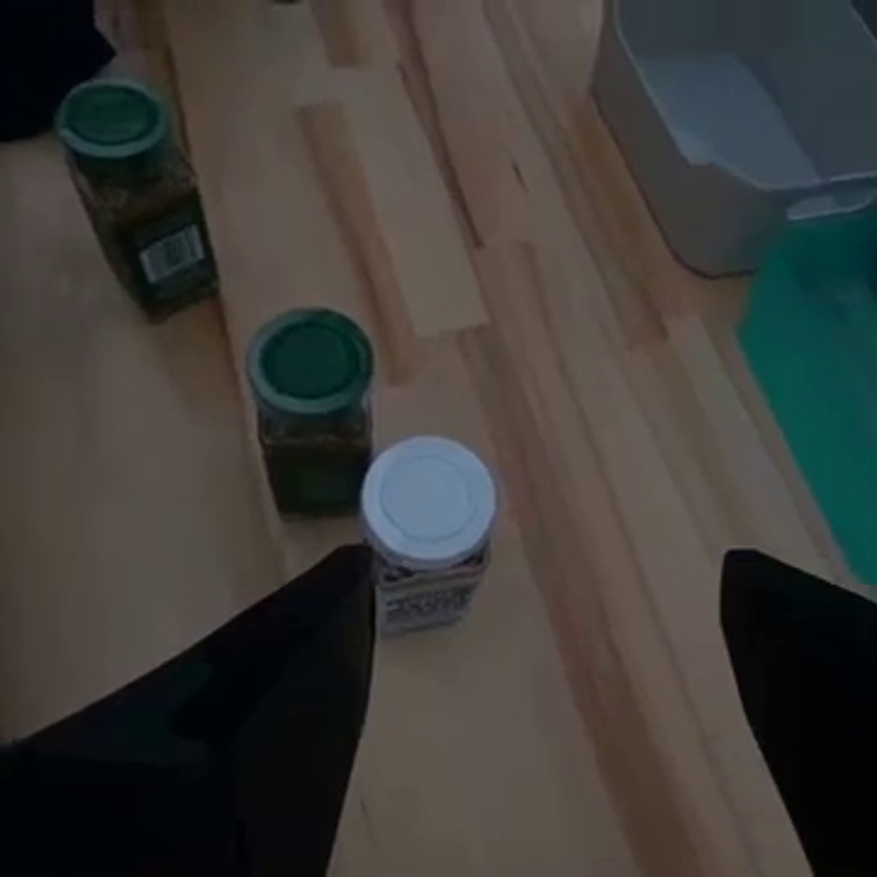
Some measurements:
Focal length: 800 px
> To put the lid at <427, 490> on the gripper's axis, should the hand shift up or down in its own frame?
down
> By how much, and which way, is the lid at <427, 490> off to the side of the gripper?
left: 30 millimeters
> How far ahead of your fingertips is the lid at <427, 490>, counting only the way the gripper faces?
147 millimeters
